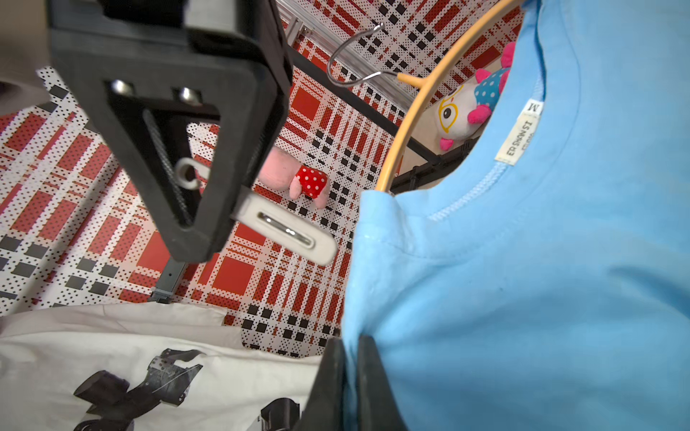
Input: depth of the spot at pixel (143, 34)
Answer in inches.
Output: 2.9 inches
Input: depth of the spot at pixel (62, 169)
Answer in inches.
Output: 17.4 inches
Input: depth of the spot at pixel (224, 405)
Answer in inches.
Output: 12.3 inches
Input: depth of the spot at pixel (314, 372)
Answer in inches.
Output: 14.7 inches
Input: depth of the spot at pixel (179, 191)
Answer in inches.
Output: 4.0 inches
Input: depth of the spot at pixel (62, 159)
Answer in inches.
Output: 17.4 inches
